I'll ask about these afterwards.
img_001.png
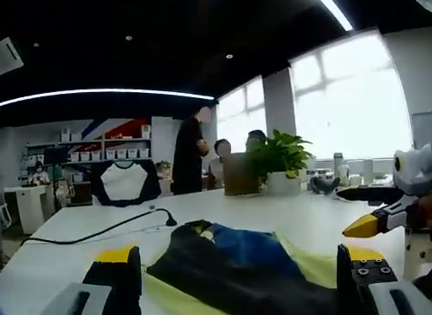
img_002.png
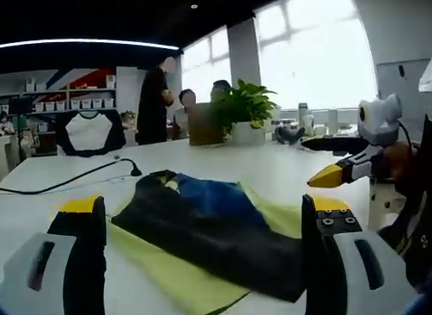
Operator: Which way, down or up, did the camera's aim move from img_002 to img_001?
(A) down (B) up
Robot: (B)
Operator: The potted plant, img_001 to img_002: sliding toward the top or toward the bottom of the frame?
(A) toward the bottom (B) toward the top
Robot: (B)
